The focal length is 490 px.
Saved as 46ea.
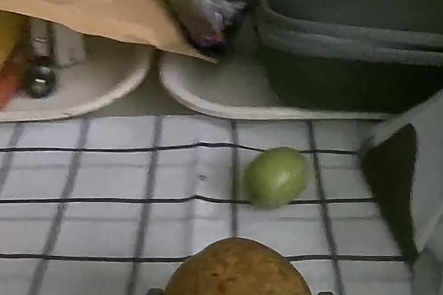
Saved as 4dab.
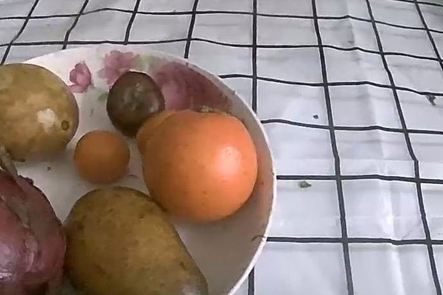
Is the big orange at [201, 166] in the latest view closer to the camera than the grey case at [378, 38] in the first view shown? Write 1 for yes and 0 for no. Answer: 1
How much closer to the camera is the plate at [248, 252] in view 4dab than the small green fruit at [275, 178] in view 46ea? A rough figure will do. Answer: 4 cm
